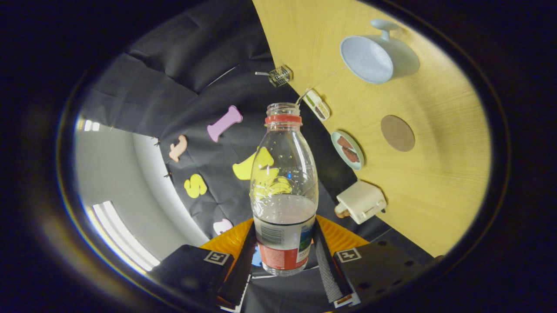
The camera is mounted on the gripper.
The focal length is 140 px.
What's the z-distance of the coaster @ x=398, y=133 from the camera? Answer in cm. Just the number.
20.0
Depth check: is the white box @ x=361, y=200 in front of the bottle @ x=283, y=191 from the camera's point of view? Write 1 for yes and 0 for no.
0
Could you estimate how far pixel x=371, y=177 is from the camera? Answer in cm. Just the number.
44.8
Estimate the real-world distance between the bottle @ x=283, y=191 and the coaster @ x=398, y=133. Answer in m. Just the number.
0.263
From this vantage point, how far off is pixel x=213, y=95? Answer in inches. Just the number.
30.3
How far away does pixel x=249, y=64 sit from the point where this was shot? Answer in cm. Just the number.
73.4
